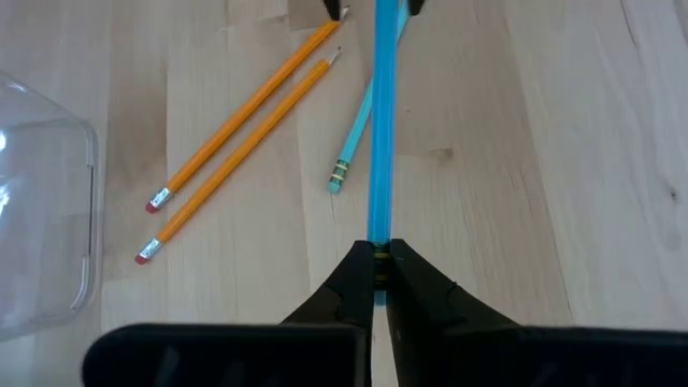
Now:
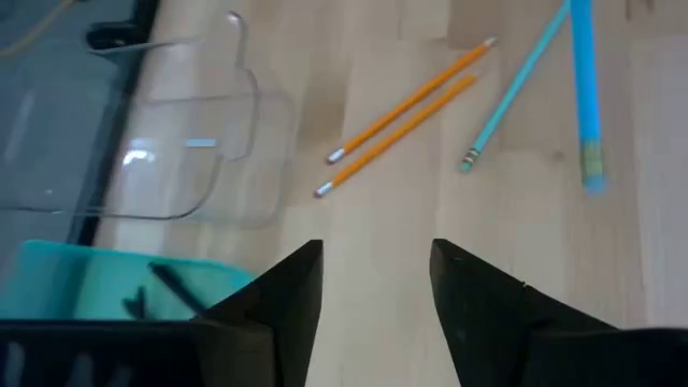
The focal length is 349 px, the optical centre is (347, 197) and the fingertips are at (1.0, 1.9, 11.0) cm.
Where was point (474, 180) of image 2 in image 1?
[347, 200]
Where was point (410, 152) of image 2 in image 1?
[260, 175]
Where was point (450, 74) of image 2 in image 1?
[297, 64]
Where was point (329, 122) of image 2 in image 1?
[147, 149]
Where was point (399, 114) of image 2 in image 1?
[236, 128]
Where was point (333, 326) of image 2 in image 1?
out of view
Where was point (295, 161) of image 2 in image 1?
[106, 214]
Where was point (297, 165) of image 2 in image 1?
[110, 218]
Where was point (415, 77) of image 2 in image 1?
[253, 73]
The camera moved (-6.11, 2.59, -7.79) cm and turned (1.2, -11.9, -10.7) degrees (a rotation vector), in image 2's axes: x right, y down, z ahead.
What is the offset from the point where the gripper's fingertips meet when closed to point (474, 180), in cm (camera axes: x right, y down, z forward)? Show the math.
In image 1: (347, 200)
Lens distortion: small
Without the rotation = (347, 200) rotated by (-1.2, 11.9, 10.7) degrees = (419, 214)
Shift in x = 419 − 474 = -55 px
Pixels from centre = 419 − 347 = 72 px
Depth = (focal length × move right − pixels from centre × move ahead) / shift = (349 × (-6.11) − 72 × (-7.79)) / (-55) = (-2132.39 − (-560.88)) / (-55) = -1571.51 / (-55) = 28.6 cm
Right of the camera = (x − centre x) × depth / focal length = (474 − 347) × 28.6 / 349 = 10.4 cm
Down from the camera = (y − centre y) × depth / focal length = (180 − 197) × 28.6 / 349 = -1.4 cm
Offset = (right, down, depth) − fingertips = (10.4, -1.4, 28.6) − (1.0, 1.9, 11.0) = (9.4, -3.3, 17.6) cm
Would the fingertips close on that exact spot? no
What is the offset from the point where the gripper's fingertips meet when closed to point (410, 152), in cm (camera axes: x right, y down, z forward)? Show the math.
In image 1: (260, 175)
Lens distortion: small
Without the rotation = (260, 175) rotated by (-1.2, 11.9, 10.7) degrees = (339, 174)
Shift in x = 339 − 410 = -71 px
Pixels from centre = 339 − 347 = -8 px
Depth = (focal length × move right − pixels from centre × move ahead) / shift = (349 × (-6.11) − (-8) × (-7.79)) / (-71) = (-2132.39 − 62.32) / (-71) = -2194.71 / (-71) = 30.9 cm
Right of the camera = (x − centre x) × depth / focal length = (410 − 347) × 30.9 / 349 = 5.6 cm
Down from the camera = (y − centre y) × depth / focal length = (152 − 197) × 30.9 / 349 = -4.0 cm
Offset = (right, down, depth) − fingertips = (5.6, -4.0, 30.9) − (1.0, 1.9, 11.0) = (4.6, -5.9, 19.9) cm
Would the fingertips close on that exact spot? no
